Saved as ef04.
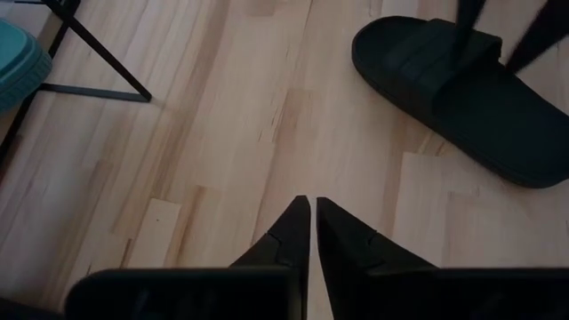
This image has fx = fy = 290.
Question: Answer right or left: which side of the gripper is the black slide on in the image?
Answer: Right.

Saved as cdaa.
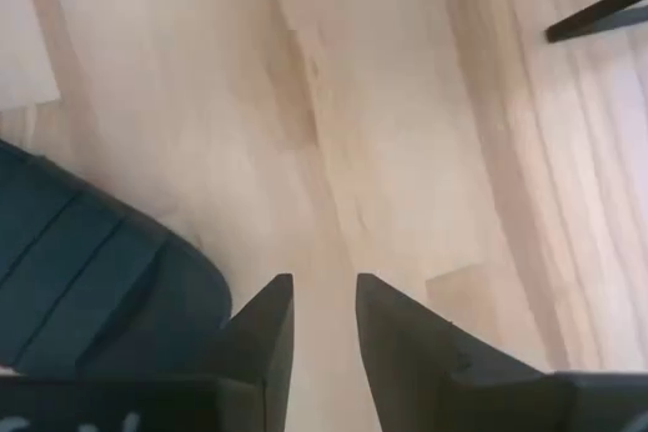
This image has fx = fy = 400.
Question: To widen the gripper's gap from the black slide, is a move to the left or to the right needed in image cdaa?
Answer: Right.

